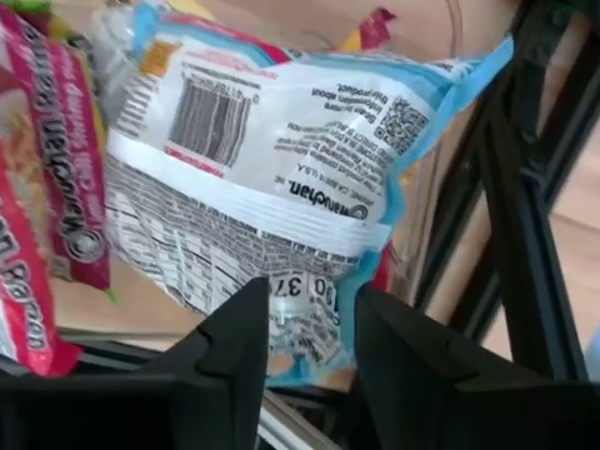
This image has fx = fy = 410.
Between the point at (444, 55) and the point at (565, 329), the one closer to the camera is the point at (565, 329).
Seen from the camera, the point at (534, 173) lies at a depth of twenty-two centimetres.
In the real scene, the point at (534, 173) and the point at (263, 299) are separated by nineteen centimetres, point to point.
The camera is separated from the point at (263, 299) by nine centimetres.
